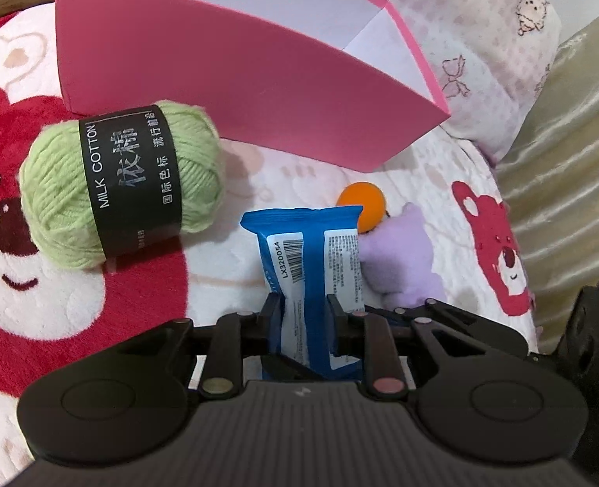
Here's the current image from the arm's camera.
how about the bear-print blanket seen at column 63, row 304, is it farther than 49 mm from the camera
yes
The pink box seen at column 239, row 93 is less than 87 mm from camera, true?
no
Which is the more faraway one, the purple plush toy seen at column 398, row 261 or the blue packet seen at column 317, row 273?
The more distant is the purple plush toy.
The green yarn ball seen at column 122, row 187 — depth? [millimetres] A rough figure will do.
Close to 103 mm.
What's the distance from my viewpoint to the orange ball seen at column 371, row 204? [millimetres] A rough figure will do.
It's roughly 219 mm from the lens.
